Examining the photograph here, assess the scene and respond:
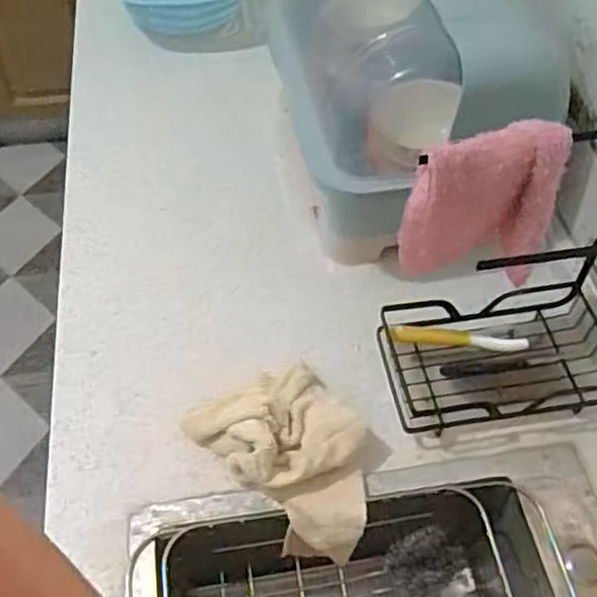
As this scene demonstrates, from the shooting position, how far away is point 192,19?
1.08 meters

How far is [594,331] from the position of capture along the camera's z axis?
0.74 meters

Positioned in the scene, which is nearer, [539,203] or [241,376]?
[539,203]

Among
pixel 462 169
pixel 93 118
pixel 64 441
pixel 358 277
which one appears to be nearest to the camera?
pixel 462 169

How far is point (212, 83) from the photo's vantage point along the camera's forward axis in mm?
1076

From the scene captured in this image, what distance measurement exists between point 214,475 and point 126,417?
0.12m

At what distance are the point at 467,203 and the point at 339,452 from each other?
25.9 centimetres

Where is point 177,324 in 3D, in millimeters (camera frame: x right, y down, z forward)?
(-143, 30, 811)

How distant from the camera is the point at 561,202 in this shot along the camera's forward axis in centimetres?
77.3

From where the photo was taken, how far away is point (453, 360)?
0.73 metres

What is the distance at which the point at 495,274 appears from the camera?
84.0cm

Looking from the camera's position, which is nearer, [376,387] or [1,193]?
[376,387]

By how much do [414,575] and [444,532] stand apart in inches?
2.06

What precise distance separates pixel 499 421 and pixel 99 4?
0.84m

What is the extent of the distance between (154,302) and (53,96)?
1409mm

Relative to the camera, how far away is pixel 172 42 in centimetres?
110.7

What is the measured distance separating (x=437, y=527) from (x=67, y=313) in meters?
0.47

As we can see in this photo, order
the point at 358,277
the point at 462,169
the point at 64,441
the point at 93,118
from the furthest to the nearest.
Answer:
the point at 93,118
the point at 358,277
the point at 64,441
the point at 462,169

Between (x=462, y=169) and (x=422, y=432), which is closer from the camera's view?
(x=462, y=169)

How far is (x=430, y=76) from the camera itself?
81.8 centimetres

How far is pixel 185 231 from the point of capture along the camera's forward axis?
90.2cm

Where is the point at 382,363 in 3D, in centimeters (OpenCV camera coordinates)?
(9.2, 7.1, 76.2)

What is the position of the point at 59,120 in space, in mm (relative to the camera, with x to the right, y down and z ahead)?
(-713, -531, 2022)
